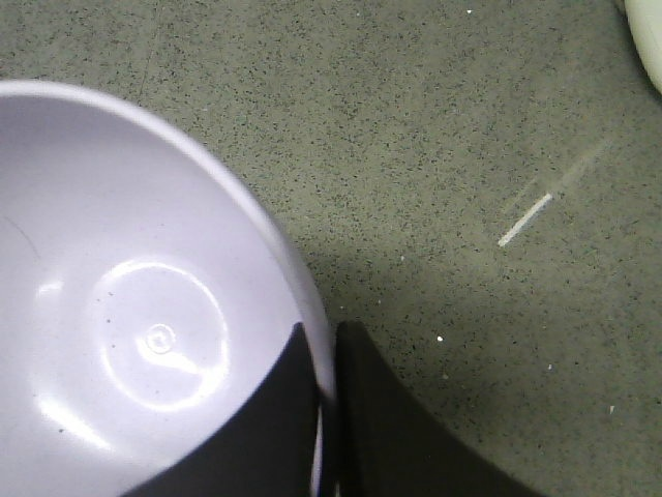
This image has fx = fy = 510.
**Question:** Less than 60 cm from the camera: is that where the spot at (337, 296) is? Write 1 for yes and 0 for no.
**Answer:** 1

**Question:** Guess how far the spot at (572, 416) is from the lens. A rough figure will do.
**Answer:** 34 cm

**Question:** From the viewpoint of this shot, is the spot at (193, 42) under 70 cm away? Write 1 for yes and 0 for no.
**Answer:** 1

